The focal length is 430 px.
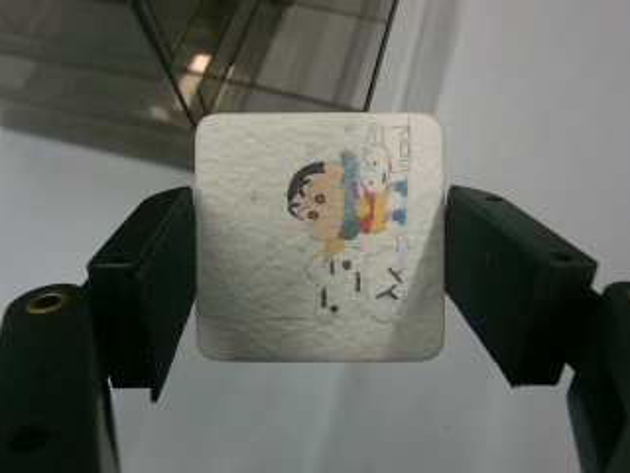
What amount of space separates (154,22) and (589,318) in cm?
14.0

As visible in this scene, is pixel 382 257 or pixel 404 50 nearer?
pixel 382 257

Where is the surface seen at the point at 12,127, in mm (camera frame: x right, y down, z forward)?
(-165, -60, 222)

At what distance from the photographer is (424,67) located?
23.7 cm

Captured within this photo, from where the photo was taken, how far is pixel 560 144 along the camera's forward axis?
217mm

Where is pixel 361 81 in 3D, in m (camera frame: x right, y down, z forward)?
(0.025, -0.084, 0.235)

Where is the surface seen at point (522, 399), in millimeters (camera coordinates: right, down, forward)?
(83, 66, 176)

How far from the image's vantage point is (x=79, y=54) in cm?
14.8

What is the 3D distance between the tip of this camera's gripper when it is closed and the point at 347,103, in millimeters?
140

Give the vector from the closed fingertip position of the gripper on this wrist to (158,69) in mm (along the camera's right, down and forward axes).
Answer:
(-58, -60, 34)

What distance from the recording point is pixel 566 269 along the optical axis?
0.227ft

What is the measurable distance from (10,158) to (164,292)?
209 millimetres

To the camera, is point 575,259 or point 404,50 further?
point 404,50

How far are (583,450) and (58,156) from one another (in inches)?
9.86

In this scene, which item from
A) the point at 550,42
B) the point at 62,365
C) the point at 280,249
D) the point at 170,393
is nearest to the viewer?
the point at 62,365

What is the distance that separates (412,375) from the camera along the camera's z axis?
181mm

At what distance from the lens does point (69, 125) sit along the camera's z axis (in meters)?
0.202

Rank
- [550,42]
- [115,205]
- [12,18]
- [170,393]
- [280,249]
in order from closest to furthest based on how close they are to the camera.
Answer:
[280,249] < [12,18] < [170,393] < [115,205] < [550,42]

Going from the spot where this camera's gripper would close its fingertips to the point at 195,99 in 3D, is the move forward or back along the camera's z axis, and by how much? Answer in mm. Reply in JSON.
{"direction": "forward", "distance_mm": 60}

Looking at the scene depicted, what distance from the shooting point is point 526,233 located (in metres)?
0.078

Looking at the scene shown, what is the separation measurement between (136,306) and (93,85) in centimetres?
13.3

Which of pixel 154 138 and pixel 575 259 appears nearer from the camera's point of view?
pixel 575 259

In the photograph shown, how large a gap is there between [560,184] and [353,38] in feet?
0.441

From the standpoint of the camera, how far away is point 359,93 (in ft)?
0.761

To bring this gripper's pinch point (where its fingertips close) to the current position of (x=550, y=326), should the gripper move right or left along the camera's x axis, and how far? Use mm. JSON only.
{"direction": "right", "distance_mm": 36}

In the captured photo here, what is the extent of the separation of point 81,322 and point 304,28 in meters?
0.232

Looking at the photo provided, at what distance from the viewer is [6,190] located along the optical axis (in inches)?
8.55
